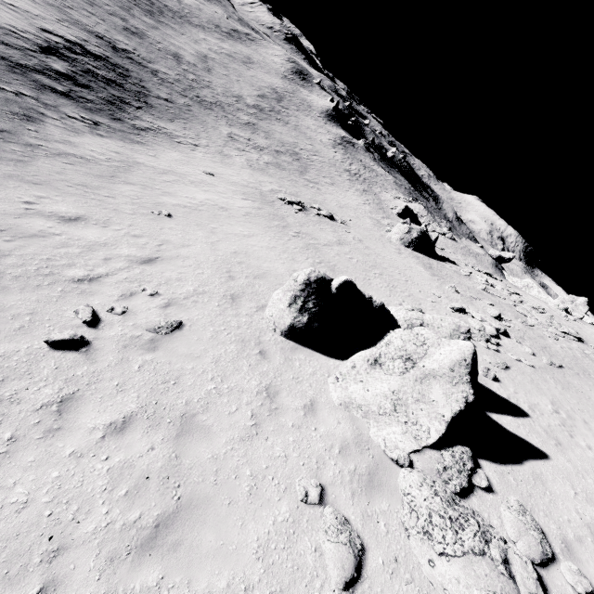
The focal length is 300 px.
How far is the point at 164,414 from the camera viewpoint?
619 centimetres

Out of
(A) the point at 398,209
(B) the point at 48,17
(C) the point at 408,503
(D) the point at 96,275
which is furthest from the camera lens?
(A) the point at 398,209

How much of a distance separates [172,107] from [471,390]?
132ft

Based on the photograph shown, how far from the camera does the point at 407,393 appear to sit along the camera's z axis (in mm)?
8133

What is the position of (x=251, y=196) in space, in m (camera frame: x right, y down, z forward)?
(-3.67, -8.04, 23.70)

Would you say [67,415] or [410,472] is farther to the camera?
[410,472]

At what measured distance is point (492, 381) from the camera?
37.5 ft

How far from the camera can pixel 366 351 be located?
928 cm

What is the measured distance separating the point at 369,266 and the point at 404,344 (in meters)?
11.0

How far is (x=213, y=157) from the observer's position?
29.7 meters

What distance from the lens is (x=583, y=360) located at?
16609 millimetres

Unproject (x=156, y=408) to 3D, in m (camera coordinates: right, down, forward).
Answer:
(-2.95, 2.34, 6.23)

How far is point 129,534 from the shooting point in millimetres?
4480

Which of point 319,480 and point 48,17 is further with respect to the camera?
point 48,17

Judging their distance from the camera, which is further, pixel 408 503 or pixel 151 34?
pixel 151 34

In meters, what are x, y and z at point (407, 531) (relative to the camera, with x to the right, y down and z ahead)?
(2.13, 4.50, 5.70)

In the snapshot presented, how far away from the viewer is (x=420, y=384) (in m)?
8.22

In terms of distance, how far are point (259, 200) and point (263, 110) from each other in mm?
46629

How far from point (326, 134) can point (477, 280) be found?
61246mm

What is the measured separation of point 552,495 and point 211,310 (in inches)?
414

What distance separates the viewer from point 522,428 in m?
9.48

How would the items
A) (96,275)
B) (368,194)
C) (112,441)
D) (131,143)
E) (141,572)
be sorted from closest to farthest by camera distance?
(141,572)
(112,441)
(96,275)
(131,143)
(368,194)

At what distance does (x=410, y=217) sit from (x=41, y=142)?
48.2 metres
